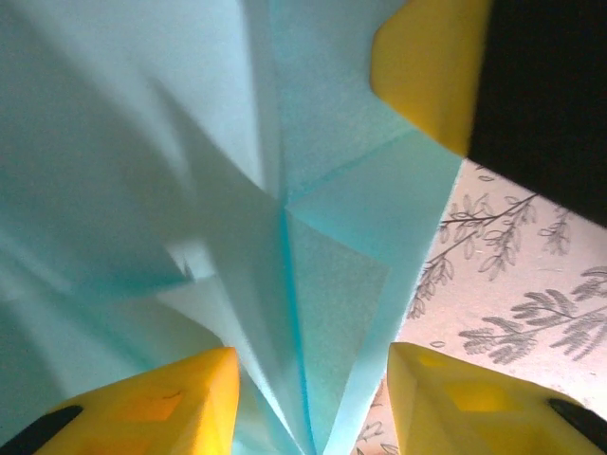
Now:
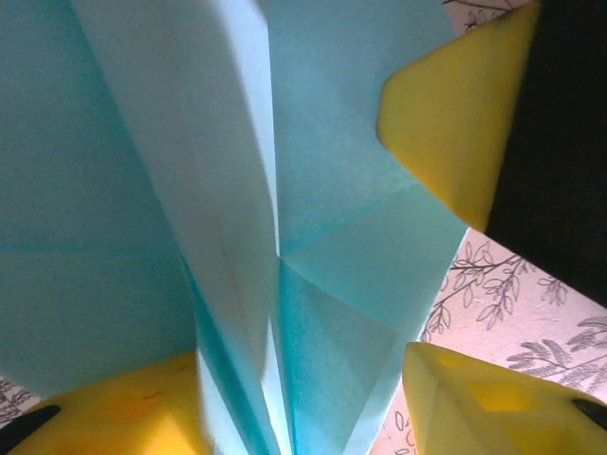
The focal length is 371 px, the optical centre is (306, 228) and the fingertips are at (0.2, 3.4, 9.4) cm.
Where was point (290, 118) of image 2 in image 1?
[289, 77]
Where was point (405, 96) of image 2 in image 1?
[393, 43]
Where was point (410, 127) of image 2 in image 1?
[396, 73]
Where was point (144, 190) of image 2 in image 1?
[153, 156]
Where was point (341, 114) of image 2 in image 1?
[337, 70]
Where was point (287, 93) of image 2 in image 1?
[286, 52]
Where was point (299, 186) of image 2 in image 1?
[299, 140]
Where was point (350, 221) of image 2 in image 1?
[348, 170]
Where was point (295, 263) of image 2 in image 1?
[297, 212]
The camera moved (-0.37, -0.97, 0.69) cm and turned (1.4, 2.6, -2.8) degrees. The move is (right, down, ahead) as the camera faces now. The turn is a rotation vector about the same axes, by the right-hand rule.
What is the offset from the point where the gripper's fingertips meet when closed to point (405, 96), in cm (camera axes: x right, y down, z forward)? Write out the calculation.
Same point in image 1: (393, 43)
Lens distortion: small
With the camera's turn undone = (393, 43) rotated by (-1.4, -2.6, 2.8) degrees = (383, 60)
Disparity in y = 60 - 96 = -36 px
Pixels from centre = 60 - 228 = -168 px
Depth = (focal length * move down - pixels from centre * move ahead) / disparity = (371 * (-0.97) - (-168) * 0.69) / (-36) = (-359.87 - (-115.92)) / (-36) = -243.95 / (-36) = 6.8 cm
Right of the camera = (x - centre x) * depth / focal length = (405 - 306) * 6.8 / 371 = 1.8 cm
Down from the camera = (y - centre y) * depth / focal length = (96 - 228) * 6.8 / 371 = -2.4 cm
From the fingertips = (right, down, depth) - fingertips = (1.8, -2.4, 6.8) - (0.2, 3.4, 9.4) = (1.6, -5.8, -2.6) cm
If I closed now, would that point be between the fingertips? no
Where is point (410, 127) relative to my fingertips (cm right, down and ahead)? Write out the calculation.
Same point in image 1: (396, 73)
Lens distortion: small
With the camera's turn undone = (396, 73) rotated by (-1.4, -2.6, 2.8) degrees = (385, 89)
Disparity in y = 89 - 127 = -38 px
Pixels from centre = 89 - 228 = -139 px
Depth = (focal length * move down - pixels from centre * move ahead) / disparity = (371 * (-0.97) - (-139) * 0.69) / (-38) = (-359.87 - (-95.91)) / (-38) = -263.96 / (-38) = 6.9 cm
Right of the camera = (x - centre x) * depth / focal length = (410 - 306) * 6.9 / 371 = 1.9 cm
Down from the camera = (y - centre y) * depth / focal length = (127 - 228) * 6.9 / 371 = -1.9 cm
From the fingertips = (right, down, depth) - fingertips = (1.9, -1.9, 6.9) - (0.2, 3.4, 9.4) = (1.7, -5.3, -2.5) cm
If I closed now, would that point be between the fingertips? no
